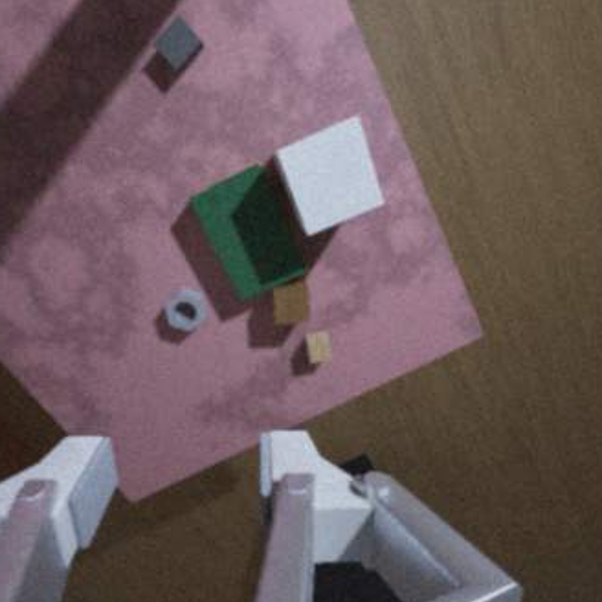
1. Which side would I find the nut on relative to my fingers, left or right?
left
2. Tell me the sideways distance I'd have to cover to line up with the block located at (318, 347). Answer in cm. Digits only. Positive means right.
8.1
3. Check whether the end effector's approach axis comes within 4.5 cm of the cube located at (292, 301).
No
